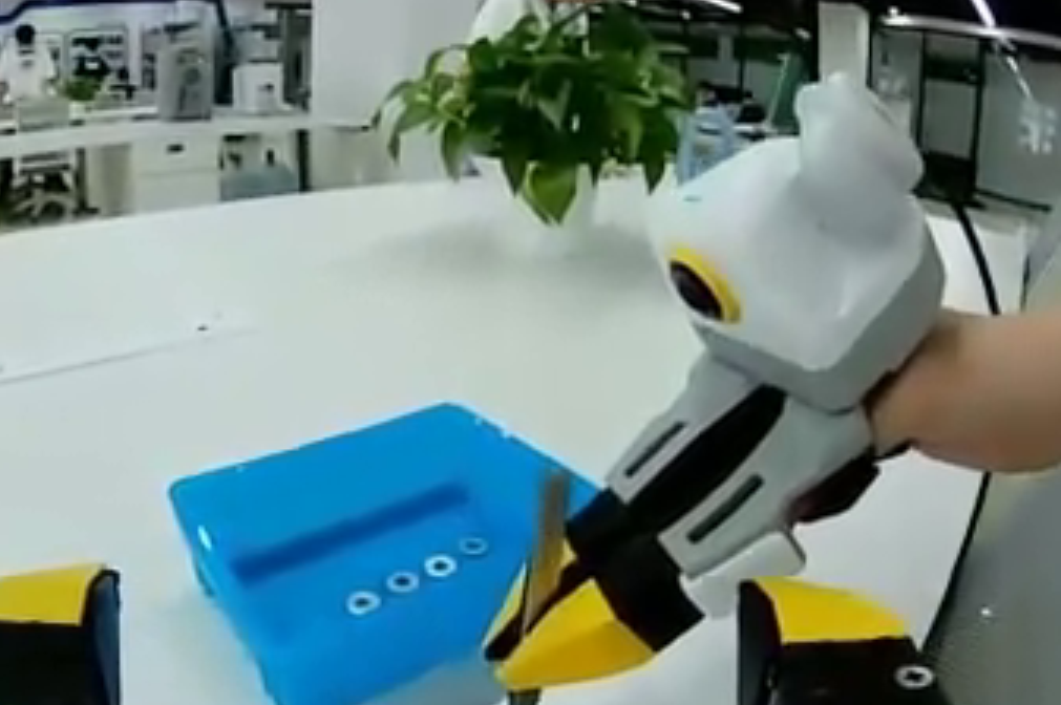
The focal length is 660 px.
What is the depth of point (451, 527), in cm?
33.1
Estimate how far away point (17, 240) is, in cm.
86.8
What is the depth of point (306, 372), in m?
0.517
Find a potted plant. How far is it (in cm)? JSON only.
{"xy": [558, 102], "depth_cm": 69.9}
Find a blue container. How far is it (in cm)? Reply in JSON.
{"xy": [360, 558], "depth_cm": 30.3}
